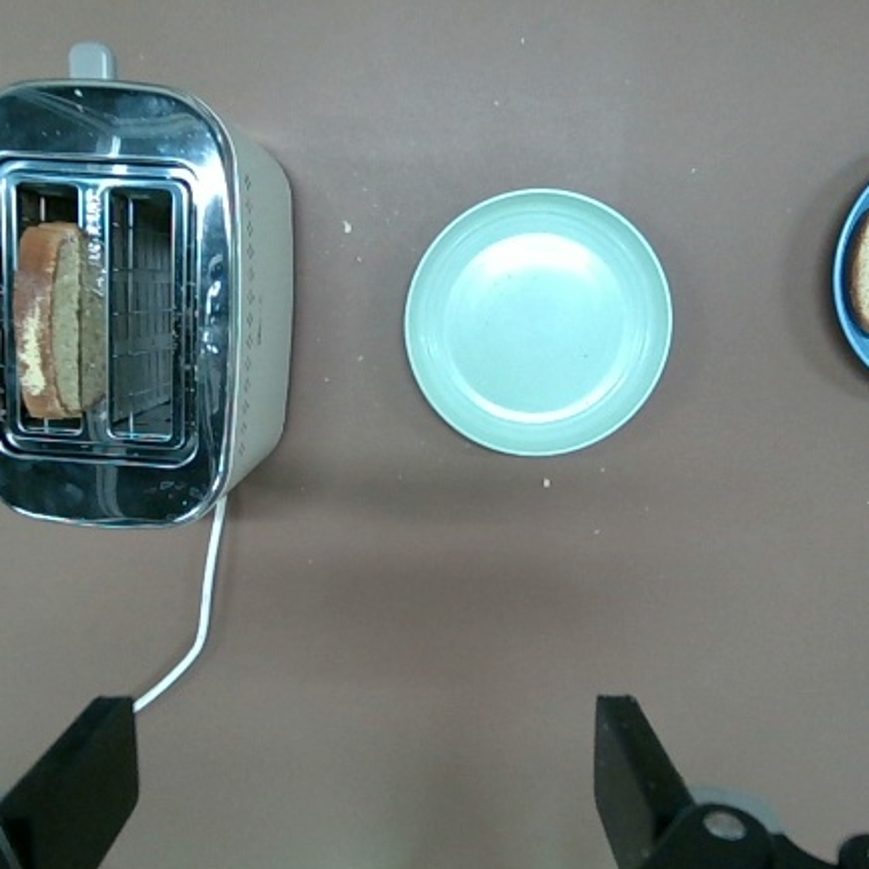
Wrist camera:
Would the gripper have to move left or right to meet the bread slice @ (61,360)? From what I can see, left.
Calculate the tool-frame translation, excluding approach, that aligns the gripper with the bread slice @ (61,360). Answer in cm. It's 17.5 cm left and 7.1 cm up in the gripper's frame.
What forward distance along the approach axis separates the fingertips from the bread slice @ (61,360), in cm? 24.4 cm from the fingertips.
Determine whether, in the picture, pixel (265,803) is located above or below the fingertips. Pixel (265,803) appears below the fingertips in the picture.
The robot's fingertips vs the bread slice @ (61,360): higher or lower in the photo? In the photo, the robot's fingertips appear lower than the bread slice @ (61,360).
